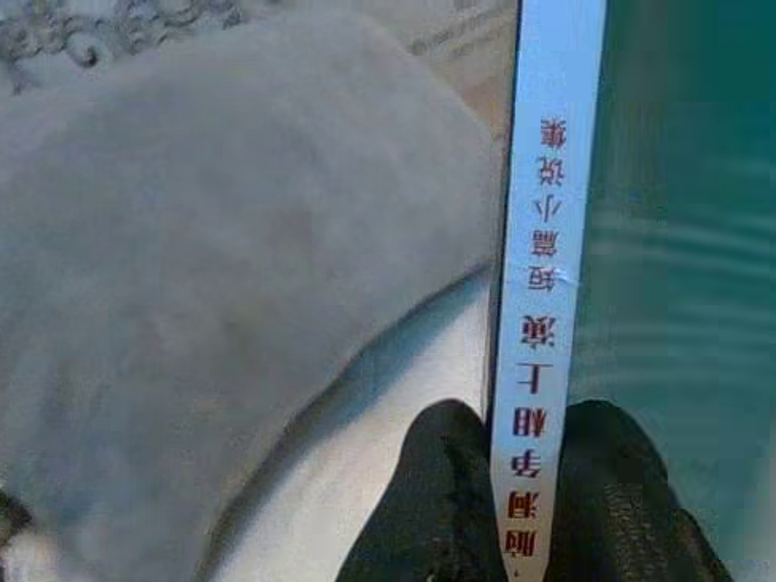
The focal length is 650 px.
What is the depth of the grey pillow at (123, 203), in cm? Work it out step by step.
Actual size ≈ 20.6 cm
Edge pixels: (9, 103), (328, 383)
Size in pixels = √((328 − 9)² + (383 − 103)²) = 424 px
Distance from the camera = focal length × actual size / size in pixels = 650 × 20.6 / 424 = 31.6 cm
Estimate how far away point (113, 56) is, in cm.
40.8
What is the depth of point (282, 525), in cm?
34.0
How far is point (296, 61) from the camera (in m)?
0.377
